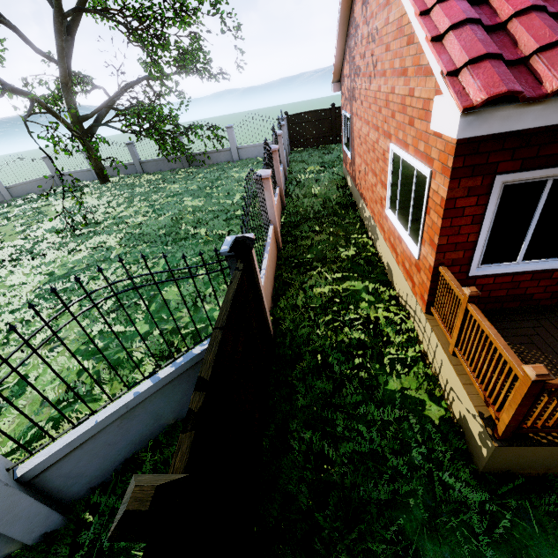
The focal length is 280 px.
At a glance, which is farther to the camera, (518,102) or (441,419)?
(441,419)

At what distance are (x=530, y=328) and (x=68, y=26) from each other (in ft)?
83.0

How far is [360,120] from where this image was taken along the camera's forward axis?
26.4 ft

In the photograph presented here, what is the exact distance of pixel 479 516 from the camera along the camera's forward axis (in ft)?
9.89

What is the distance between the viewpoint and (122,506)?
1.44 m

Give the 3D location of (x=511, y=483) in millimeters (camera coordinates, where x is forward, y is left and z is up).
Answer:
(3117, -2562, -2253)

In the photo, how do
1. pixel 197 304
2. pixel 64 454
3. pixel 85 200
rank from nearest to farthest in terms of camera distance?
pixel 64 454 → pixel 197 304 → pixel 85 200

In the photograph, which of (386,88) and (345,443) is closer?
(345,443)

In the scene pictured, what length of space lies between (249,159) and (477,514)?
2028 centimetres

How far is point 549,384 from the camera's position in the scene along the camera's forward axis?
239cm

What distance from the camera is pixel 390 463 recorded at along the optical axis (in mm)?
3435

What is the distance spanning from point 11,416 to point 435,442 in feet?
22.6

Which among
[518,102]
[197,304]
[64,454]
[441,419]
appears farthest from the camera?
[197,304]

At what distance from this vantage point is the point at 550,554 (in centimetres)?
272

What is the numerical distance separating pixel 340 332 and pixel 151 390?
3212mm

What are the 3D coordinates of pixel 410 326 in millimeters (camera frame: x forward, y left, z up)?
(5065, -2351, -853)

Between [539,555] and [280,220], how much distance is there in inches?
355

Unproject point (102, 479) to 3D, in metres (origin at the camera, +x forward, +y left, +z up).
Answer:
(3.89, 2.44, -2.77)

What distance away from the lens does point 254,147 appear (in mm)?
19271

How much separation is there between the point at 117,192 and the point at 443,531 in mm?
20376

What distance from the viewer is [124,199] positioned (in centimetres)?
1594

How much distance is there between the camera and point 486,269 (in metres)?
3.98

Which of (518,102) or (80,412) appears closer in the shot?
(518,102)
